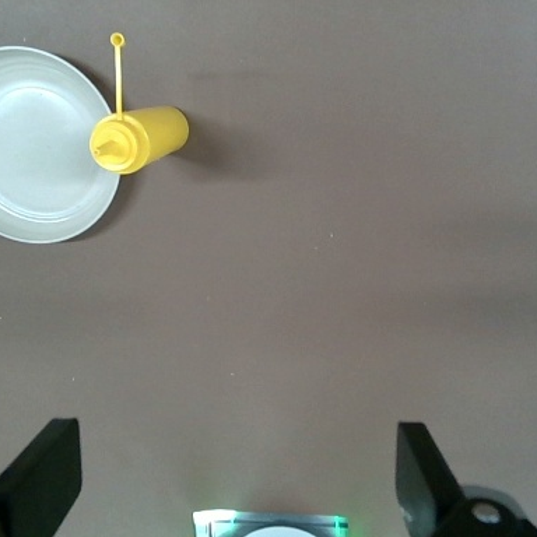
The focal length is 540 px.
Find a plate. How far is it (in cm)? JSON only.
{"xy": [18, 112], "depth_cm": 55.4}
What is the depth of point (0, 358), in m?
0.64
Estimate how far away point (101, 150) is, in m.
0.40
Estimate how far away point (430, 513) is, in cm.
11.5
